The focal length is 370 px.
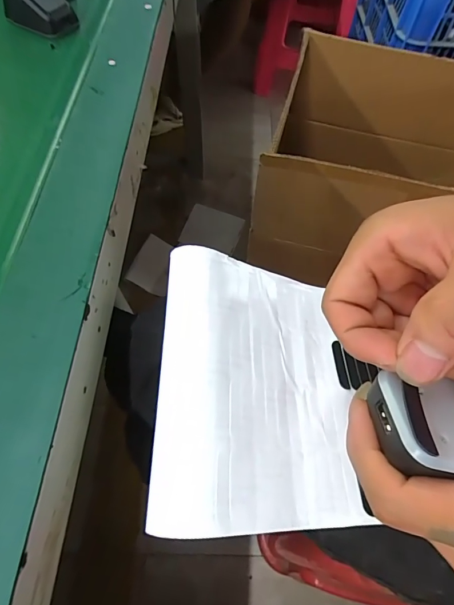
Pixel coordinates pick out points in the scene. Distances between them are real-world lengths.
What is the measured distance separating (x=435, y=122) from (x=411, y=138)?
0.178 ft

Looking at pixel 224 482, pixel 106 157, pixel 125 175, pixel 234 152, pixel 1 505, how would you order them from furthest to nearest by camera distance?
pixel 234 152 → pixel 125 175 → pixel 106 157 → pixel 224 482 → pixel 1 505

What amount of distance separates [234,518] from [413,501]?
10.1 cm

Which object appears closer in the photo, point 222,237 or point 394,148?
point 394,148

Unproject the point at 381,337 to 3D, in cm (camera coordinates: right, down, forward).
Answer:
(6.5, 1.5, 15.5)

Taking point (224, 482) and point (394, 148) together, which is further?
point (394, 148)

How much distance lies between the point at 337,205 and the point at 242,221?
2.032ft

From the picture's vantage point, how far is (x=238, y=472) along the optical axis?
8.25 inches

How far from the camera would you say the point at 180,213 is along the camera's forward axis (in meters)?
1.19

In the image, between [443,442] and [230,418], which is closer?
[443,442]

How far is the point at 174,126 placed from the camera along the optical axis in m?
1.37

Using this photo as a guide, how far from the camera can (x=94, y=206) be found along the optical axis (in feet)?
0.86

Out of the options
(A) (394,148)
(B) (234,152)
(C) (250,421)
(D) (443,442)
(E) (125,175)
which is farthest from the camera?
(B) (234,152)

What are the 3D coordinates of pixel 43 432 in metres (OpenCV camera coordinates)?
(-0.092, 0.065, 0.193)

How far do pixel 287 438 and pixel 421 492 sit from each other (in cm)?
11.1

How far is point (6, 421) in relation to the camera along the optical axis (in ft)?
0.64

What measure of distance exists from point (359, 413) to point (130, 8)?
0.47 m

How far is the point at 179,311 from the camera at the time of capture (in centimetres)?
23.4

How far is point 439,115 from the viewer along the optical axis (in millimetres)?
728

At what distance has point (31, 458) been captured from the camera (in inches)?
7.34

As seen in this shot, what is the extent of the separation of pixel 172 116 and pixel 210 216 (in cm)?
47.7

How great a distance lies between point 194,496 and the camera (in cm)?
19.8

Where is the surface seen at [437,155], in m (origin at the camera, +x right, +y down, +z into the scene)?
(0.470, -0.327, 0.805)
